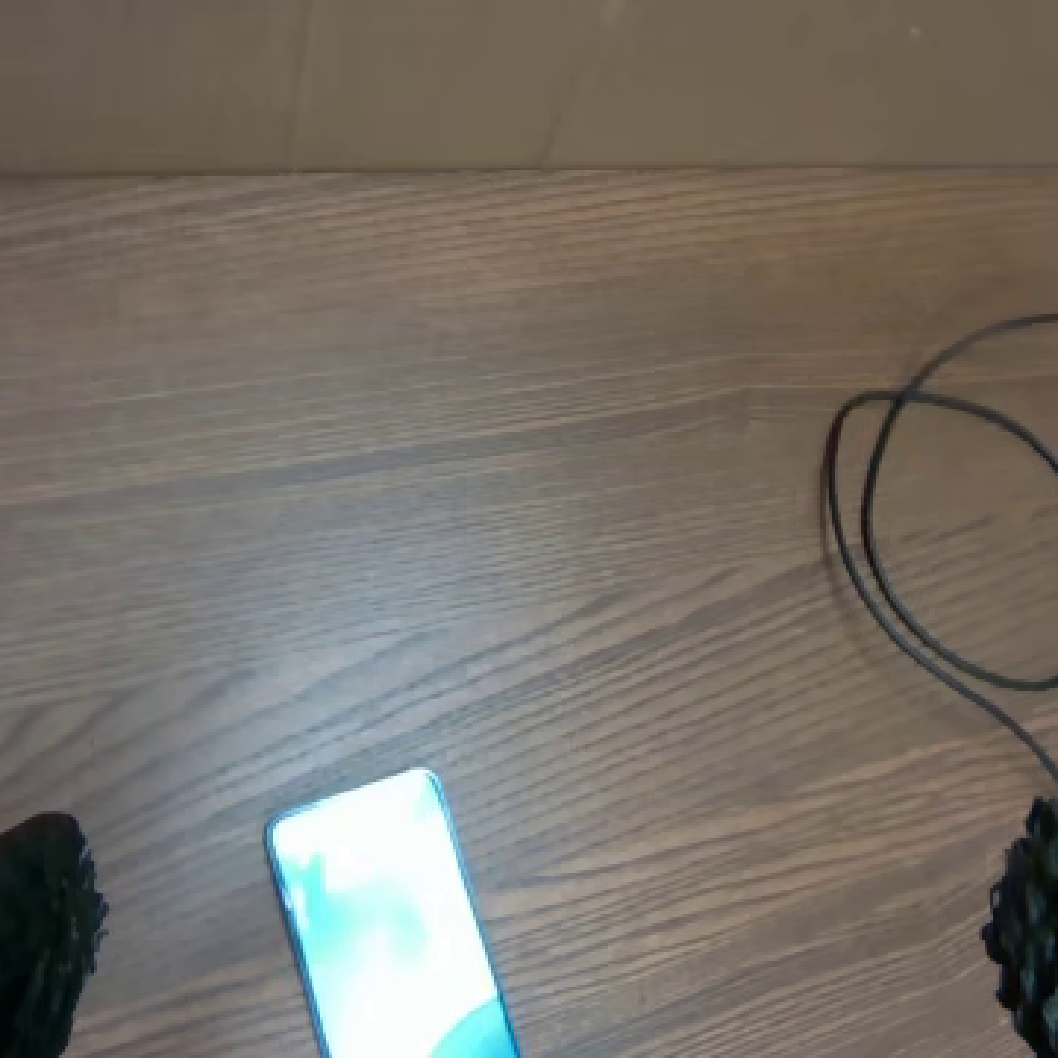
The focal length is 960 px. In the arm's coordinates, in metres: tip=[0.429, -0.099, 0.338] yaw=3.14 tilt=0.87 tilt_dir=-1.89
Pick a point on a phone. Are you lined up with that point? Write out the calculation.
Phone: at (362, 847)
Spot straight below the gripper: (278, 879)
Offset right in the picture ≈ 0.033 m
Offset up in the picture ≈ 0.013 m
Picture right, in the arm's axes = (cos(yaw), sin(yaw)) = (cos(3.14), sin(3.14)) = (-1.000, 0.002)
Picture up, in the arm's axes = (-sin(yaw), cos(yaw)) = (-0.002, -1.000)
Move = offset right × picture right + offset up × picture up = 0.033 × (-1.000, 0.002) + 0.013 × (-0.002, -1.000) = (-0.033, -0.013) m
Goal = tip + move = (0.429, -0.099) + (-0.033, -0.013) = (0.396, -0.112) m
Distance to move = √((-0.033)² + (-0.013)²) = 0.035 m
Lined up (within 0.02 m)? 0.035 ≥ 0.02, so no
